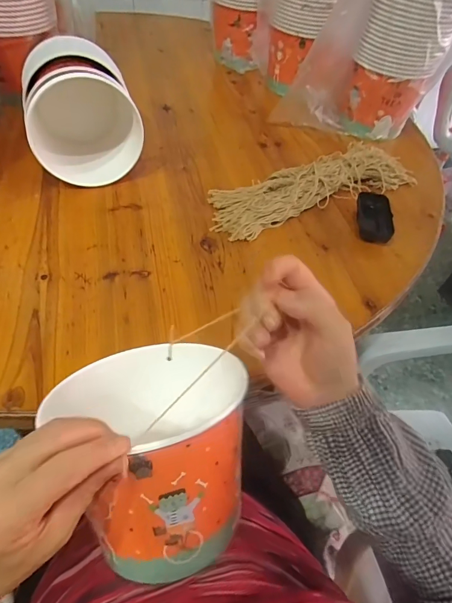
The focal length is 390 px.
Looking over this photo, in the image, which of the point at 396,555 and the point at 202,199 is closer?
the point at 396,555

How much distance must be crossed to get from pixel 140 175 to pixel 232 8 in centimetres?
54.0

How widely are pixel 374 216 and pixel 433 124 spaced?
111.5cm

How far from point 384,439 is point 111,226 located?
18.38 inches

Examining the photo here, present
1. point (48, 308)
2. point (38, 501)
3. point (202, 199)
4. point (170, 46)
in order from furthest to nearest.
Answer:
point (170, 46) → point (202, 199) → point (48, 308) → point (38, 501)

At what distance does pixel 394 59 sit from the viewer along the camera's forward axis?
684 millimetres

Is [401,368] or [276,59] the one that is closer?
[276,59]

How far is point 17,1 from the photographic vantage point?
679 mm

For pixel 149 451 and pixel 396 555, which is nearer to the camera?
pixel 149 451

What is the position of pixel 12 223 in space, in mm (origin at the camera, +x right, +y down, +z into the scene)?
(-318, -116, 573)

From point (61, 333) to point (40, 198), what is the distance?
272mm

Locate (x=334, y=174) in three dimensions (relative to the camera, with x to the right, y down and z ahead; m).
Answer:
(0.186, -0.218, 0.661)

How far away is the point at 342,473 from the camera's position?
30.6cm

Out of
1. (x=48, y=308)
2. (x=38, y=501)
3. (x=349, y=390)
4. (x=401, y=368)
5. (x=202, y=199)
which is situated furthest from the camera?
(x=401, y=368)

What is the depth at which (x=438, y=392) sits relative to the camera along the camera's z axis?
4.324 ft

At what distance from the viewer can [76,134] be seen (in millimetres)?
688

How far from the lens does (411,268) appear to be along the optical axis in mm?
573

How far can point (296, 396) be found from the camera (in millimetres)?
310

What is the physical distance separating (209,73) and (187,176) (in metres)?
0.45

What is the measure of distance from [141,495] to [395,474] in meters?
0.19

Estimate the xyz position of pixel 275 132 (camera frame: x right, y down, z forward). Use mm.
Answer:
(103, -350, 798)

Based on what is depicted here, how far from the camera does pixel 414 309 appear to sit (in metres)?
1.53

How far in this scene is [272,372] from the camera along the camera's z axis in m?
0.32
